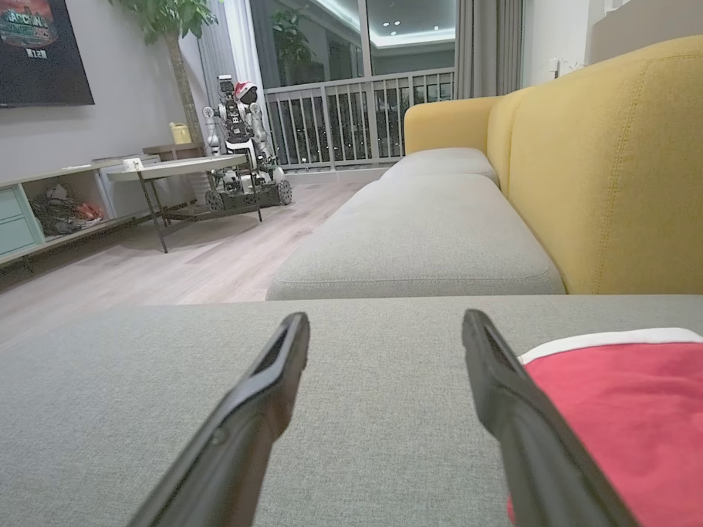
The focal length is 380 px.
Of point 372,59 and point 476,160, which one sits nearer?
point 476,160

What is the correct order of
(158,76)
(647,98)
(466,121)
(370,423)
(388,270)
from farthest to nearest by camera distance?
(158,76) > (466,121) > (388,270) > (647,98) > (370,423)

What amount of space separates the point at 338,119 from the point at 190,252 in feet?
8.33

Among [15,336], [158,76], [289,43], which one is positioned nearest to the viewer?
[15,336]

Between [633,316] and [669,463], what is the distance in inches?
10.83

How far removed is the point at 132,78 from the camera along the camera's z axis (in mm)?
3141

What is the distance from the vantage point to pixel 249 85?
3629mm

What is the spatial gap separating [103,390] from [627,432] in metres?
0.44

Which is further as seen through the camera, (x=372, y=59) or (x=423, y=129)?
(x=372, y=59)

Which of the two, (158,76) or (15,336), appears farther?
(158,76)

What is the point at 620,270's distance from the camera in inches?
22.13

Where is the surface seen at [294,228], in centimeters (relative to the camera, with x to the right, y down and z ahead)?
(-36.7, -22.7, 253.2)

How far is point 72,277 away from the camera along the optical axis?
2.07m

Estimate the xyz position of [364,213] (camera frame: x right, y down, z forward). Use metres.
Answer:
(0.036, -0.132, 1.023)

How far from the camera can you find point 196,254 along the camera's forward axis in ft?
7.22

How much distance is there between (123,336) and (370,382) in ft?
1.17

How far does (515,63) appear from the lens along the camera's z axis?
332.2 cm

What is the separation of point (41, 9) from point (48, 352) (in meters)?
2.98

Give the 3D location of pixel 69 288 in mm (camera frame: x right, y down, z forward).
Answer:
(-1341, 124, 1883)

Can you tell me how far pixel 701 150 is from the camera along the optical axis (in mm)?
473

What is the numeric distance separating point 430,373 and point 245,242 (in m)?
2.12

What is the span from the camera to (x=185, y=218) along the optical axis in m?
2.86

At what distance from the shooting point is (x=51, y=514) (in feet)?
0.83
